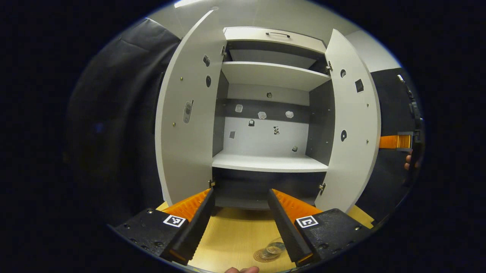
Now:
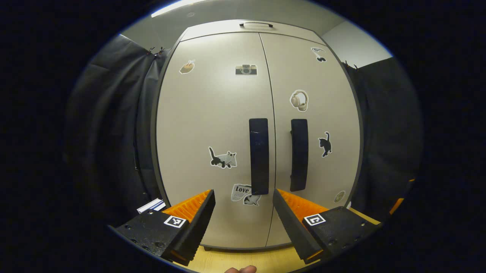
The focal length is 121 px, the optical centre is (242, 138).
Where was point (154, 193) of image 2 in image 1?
hidden
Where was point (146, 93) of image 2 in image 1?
hidden
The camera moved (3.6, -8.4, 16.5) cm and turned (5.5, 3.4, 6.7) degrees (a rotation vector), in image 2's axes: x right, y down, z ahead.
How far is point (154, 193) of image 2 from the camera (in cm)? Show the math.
Match in image 1: hidden, so can't triangulate
Depth ≈ 50.9 cm
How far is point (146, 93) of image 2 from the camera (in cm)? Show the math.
Match in image 1: hidden, so can't triangulate
Depth ≈ 50.5 cm
